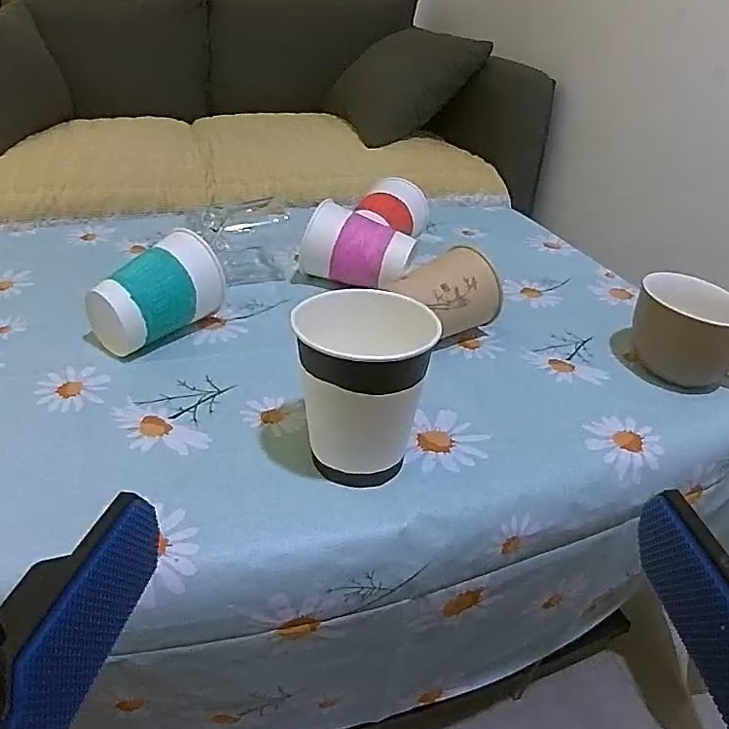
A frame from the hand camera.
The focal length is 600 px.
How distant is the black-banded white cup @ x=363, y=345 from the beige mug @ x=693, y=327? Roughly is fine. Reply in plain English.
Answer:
As the crow flies, the beige mug @ x=693, y=327 to the black-banded white cup @ x=363, y=345 is 27 cm.
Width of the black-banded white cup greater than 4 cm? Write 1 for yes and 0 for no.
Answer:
1
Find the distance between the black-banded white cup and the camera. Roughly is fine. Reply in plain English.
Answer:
The black-banded white cup appears at a camera distance of 29 cm.
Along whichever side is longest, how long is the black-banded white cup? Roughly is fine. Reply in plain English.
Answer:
The actual length of the black-banded white cup is close to 11 cm.
